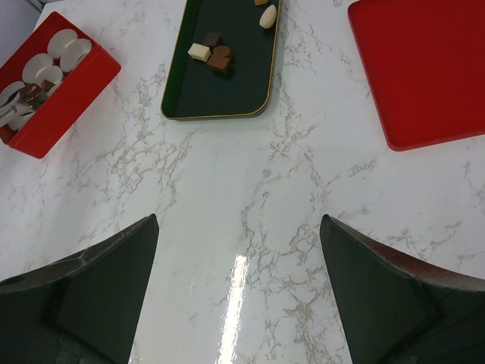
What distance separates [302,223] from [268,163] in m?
0.097

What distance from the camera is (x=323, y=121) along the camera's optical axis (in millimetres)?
406

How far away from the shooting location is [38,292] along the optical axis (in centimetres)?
6.3

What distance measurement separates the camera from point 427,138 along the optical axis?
35.4cm

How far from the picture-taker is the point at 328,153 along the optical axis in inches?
15.34

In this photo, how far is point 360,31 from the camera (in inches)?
16.94

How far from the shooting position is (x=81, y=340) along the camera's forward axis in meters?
0.080

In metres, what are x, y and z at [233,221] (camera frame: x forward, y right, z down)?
(0.402, -0.010, 0.053)

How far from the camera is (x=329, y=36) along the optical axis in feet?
1.467

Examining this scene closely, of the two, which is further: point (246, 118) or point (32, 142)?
point (32, 142)

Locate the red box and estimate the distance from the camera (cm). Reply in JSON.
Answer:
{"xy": [72, 83], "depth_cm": 52.8}

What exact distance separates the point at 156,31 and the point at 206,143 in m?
0.293

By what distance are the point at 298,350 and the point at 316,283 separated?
76mm

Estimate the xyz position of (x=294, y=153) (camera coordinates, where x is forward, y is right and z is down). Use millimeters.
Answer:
(405, 74, -41)

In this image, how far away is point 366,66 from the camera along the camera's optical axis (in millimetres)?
409

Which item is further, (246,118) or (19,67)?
(19,67)

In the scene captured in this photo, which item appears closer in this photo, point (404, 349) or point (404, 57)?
point (404, 349)

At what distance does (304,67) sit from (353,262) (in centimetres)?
39.7
